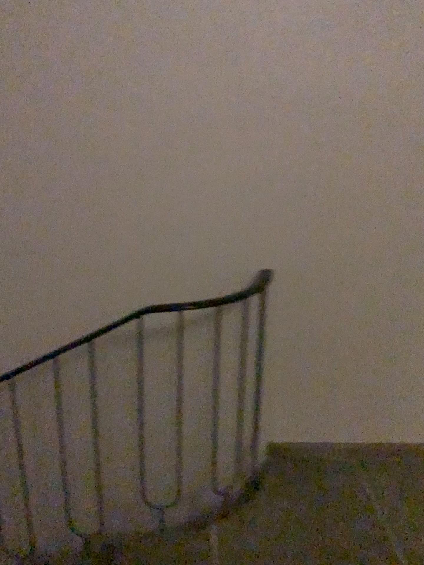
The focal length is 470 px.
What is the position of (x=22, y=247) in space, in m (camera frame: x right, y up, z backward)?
(-0.77, 0.12, -1.92)

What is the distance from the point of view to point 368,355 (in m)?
2.10

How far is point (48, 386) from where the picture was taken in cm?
212

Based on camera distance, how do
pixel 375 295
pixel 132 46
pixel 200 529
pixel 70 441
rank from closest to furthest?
pixel 132 46, pixel 200 529, pixel 375 295, pixel 70 441

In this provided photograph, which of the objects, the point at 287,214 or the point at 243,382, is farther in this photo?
the point at 243,382

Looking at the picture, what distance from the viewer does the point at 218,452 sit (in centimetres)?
225

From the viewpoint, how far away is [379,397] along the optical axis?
7.11 ft

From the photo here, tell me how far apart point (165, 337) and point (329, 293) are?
0.73 metres

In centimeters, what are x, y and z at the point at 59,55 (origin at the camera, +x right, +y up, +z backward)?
(-55, 80, -171)

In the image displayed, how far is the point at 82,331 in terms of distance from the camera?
205 centimetres

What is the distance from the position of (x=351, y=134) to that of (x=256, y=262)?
2.04ft

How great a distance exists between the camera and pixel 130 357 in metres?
2.09

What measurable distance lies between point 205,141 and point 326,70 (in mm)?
516

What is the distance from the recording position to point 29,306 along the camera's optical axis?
2.00 m

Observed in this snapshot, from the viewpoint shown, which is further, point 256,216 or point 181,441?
point 181,441

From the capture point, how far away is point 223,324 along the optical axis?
205cm

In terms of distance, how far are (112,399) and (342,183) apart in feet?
4.51

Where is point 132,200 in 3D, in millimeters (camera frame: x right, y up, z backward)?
(-313, 301, -1878)

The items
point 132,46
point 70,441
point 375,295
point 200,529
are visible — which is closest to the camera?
point 132,46

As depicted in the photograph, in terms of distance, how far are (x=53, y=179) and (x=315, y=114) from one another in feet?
3.43

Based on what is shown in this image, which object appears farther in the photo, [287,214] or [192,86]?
[287,214]

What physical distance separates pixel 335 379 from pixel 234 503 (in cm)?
72

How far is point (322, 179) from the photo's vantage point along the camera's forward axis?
1.86 m
